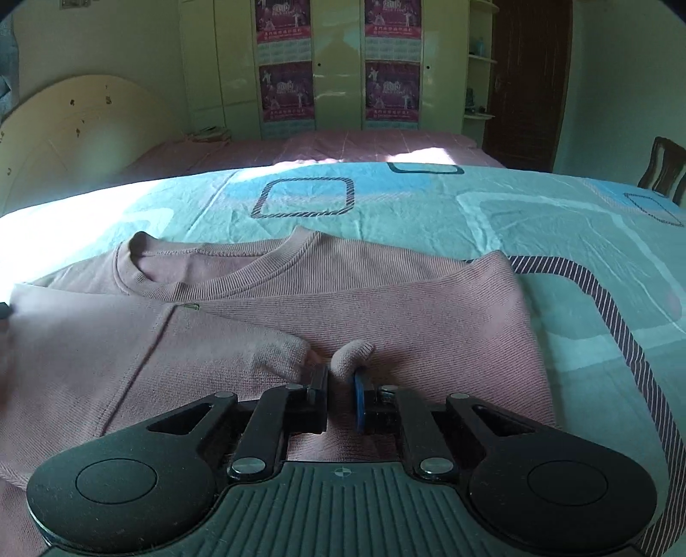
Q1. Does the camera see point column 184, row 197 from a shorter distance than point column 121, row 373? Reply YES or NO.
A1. NO.

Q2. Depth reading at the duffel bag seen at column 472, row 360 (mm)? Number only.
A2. Not in the image.

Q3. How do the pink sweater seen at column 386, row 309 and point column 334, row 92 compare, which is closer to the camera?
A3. pink sweater seen at column 386, row 309

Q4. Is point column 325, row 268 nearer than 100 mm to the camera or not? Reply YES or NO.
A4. NO.

